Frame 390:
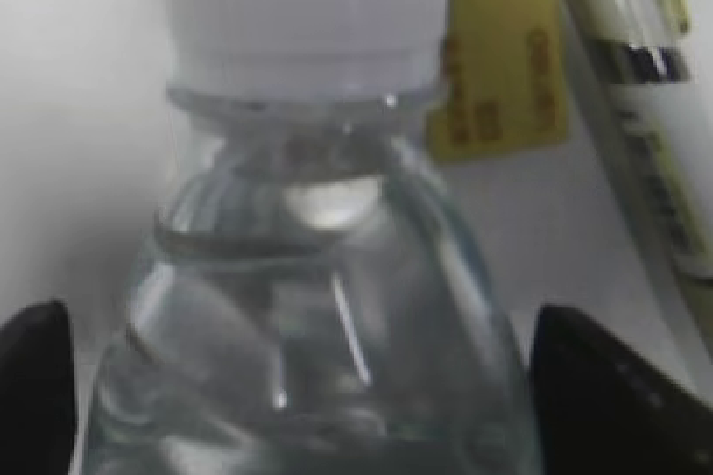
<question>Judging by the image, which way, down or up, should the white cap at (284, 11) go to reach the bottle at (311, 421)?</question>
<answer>down</answer>
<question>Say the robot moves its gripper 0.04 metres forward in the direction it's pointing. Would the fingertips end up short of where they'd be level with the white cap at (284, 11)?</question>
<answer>No</answer>
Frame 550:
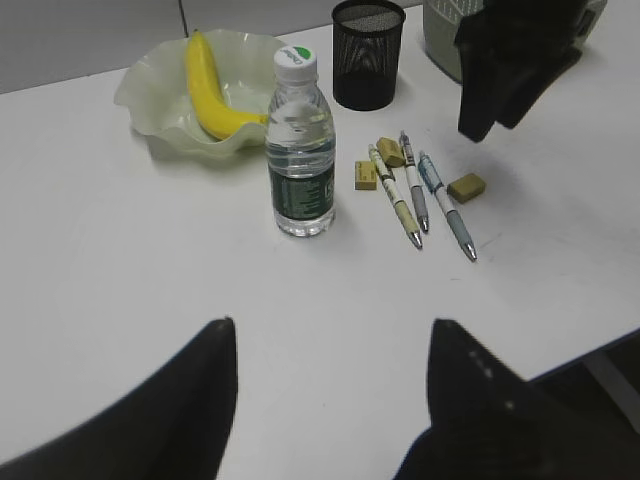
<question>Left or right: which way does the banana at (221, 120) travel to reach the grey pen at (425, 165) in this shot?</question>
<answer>right</answer>
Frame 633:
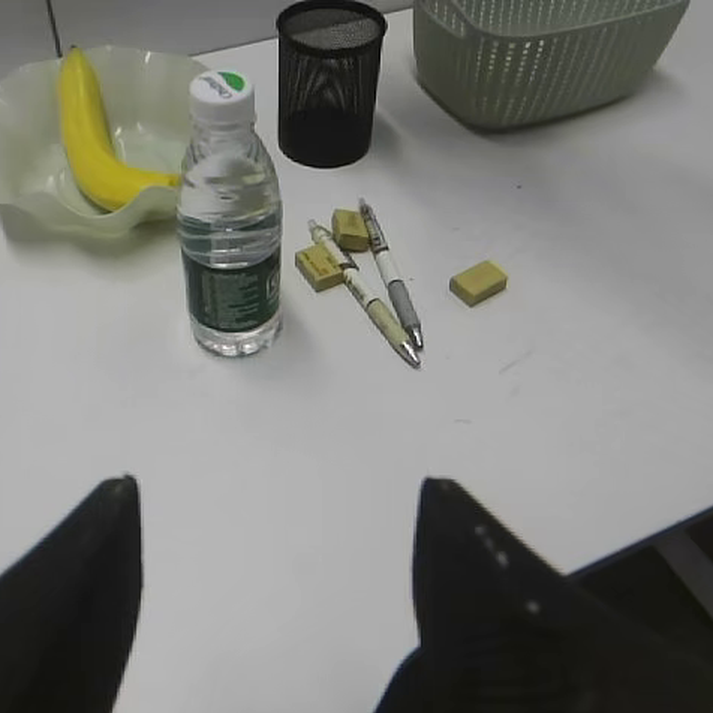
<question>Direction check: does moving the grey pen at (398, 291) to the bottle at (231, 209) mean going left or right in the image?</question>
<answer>left</answer>
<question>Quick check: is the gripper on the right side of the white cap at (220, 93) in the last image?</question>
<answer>Yes</answer>
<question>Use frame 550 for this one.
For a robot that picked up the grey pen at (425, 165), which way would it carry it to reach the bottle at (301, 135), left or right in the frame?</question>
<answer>left</answer>
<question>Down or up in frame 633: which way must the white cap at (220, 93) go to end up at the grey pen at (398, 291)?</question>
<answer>down</answer>
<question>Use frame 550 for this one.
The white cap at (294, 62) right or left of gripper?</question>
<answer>left</answer>
